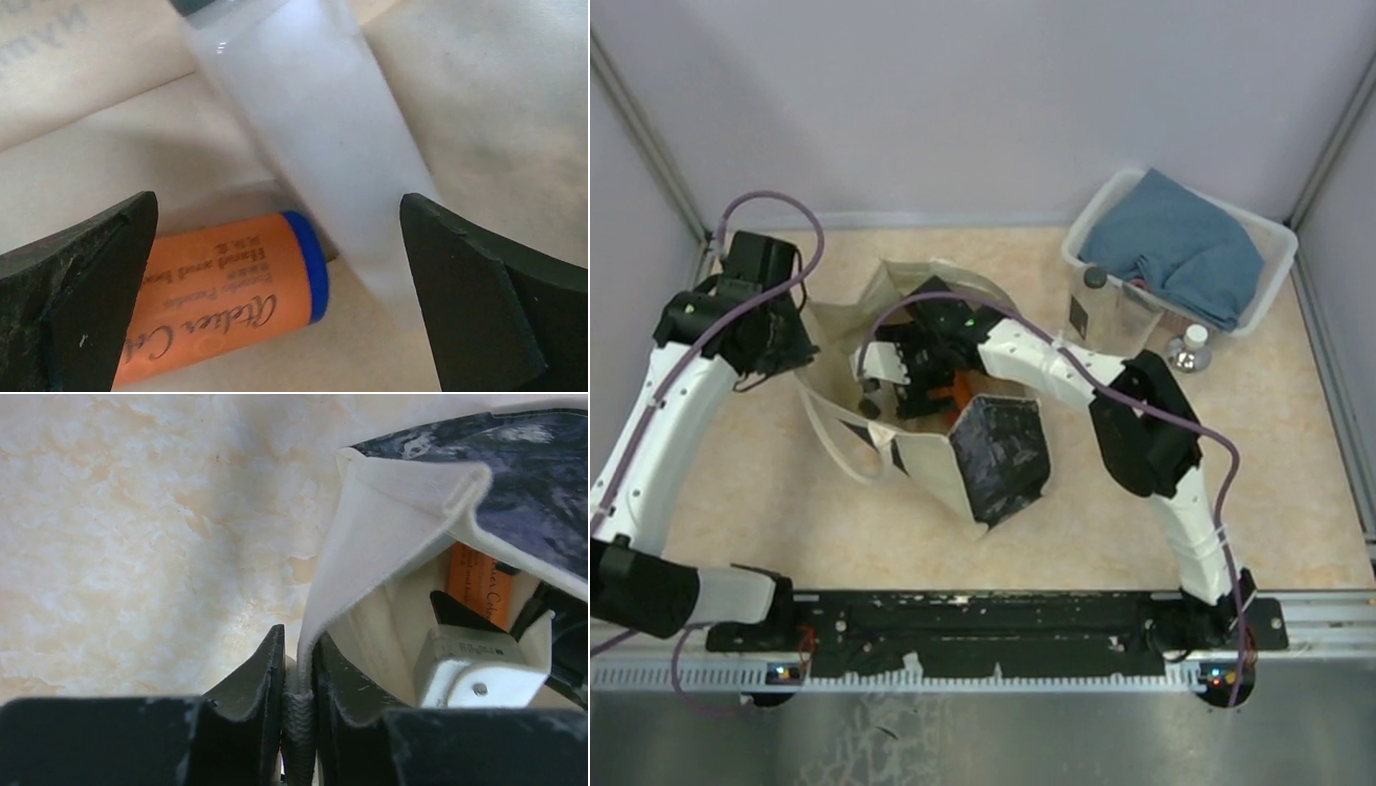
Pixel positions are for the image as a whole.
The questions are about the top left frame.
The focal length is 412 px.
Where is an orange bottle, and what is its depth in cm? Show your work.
Position in the image: (216, 308)
Edges: (191, 230), (229, 351)
Apparent size = sqrt((229 - 191)**2 + (351 - 230)**2) = 127 px
True size ~ 5.0 cm
Distance from the camera = focal length * true size / apparent size = 412 * 5.0 / 127 = 16.2 cm
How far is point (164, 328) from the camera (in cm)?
14.6
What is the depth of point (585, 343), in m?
0.061
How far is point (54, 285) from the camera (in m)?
0.083
